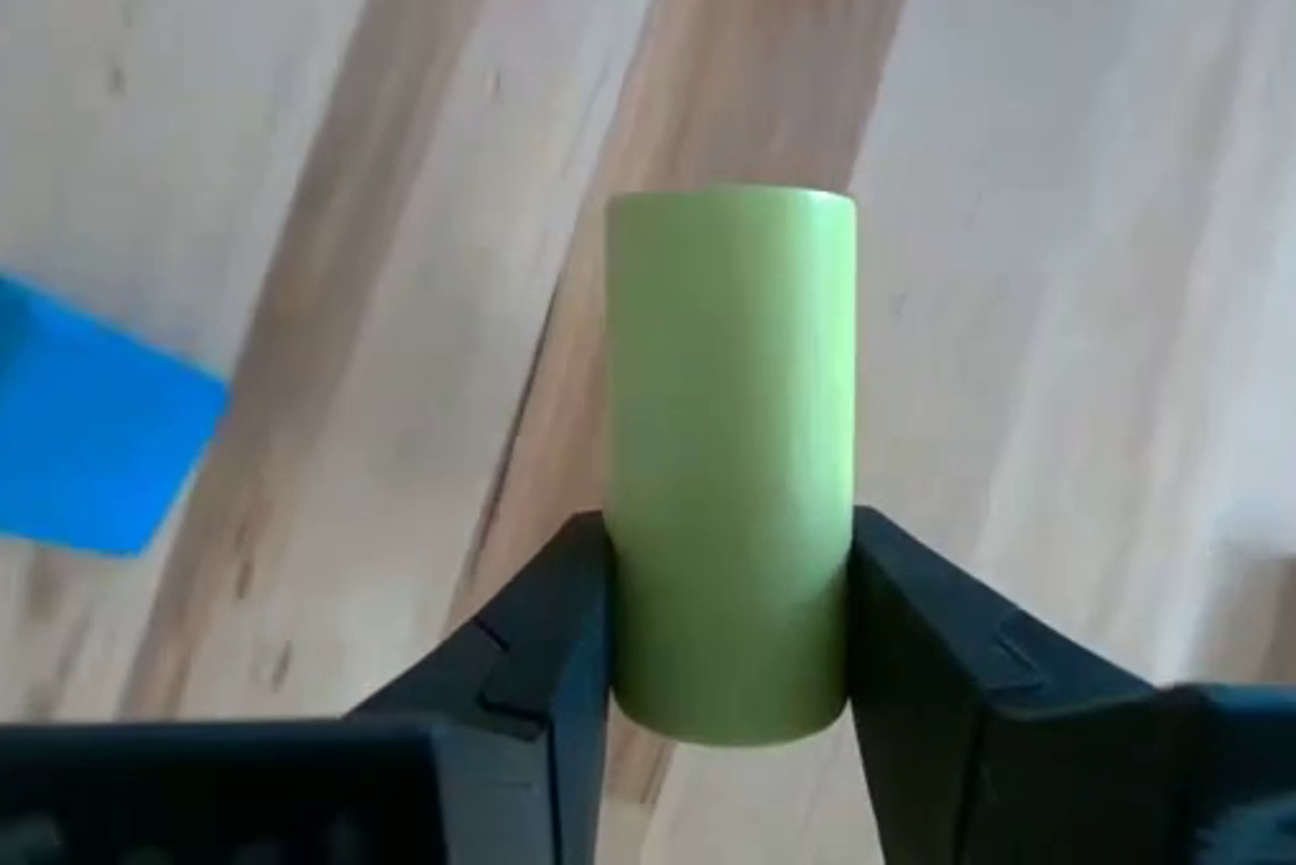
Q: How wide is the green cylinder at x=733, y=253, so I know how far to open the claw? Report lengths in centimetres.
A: 2.7
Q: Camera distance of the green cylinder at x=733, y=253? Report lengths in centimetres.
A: 8.6
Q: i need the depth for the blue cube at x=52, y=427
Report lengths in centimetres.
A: 11.3
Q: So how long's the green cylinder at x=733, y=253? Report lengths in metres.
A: 0.060
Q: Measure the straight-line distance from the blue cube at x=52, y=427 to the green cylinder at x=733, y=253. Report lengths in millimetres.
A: 96
